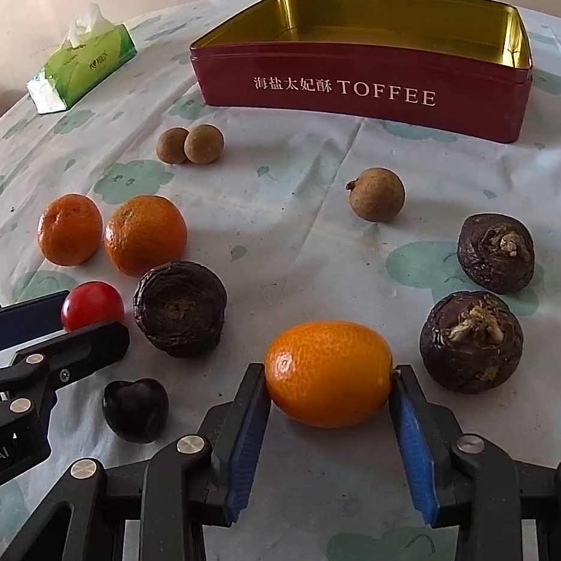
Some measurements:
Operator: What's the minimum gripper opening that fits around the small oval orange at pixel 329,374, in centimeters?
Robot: Around 3.8 cm across.
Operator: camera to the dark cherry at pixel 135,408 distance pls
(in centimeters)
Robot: About 11.3 cm from the camera.
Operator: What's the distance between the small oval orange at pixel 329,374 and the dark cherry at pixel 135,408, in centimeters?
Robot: 7.2 cm
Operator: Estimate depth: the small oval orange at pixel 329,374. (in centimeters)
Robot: Its depth is about 10.1 cm.
